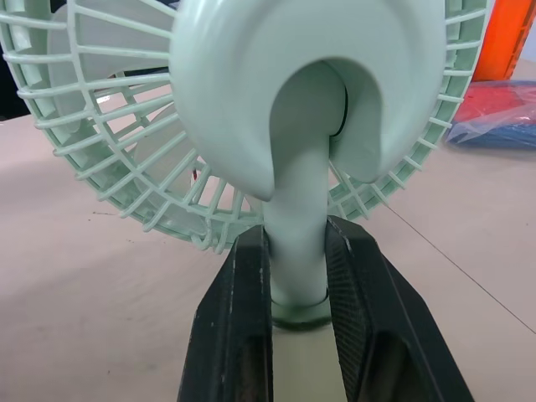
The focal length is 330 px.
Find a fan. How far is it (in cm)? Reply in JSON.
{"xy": [380, 69], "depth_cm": 5.8}
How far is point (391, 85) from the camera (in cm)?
5.9
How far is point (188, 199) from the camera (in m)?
0.10
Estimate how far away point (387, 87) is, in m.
0.06
